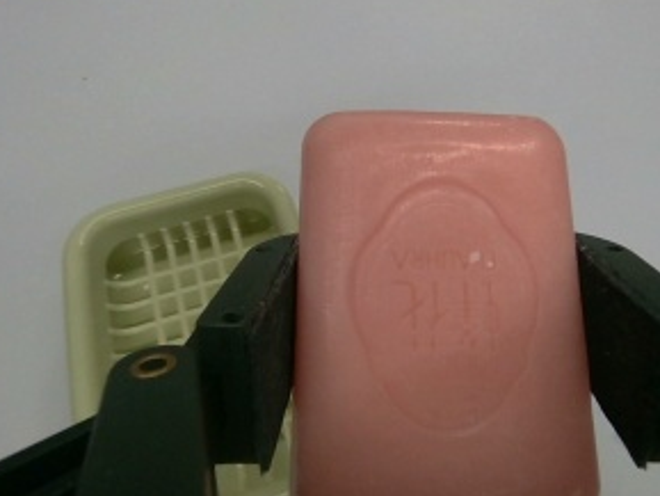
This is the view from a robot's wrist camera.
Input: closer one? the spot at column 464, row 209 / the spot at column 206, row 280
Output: The spot at column 464, row 209, I think.
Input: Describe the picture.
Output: A dark gripper holds a pink bar of soap above a pale surface, with a light green slotted soap dish beside it.
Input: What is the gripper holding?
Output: A pink bar of soap
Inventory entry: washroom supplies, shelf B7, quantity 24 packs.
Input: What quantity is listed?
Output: The listed quantity is 24 packs.
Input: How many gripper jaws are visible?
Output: Two gripper jaws are visible.
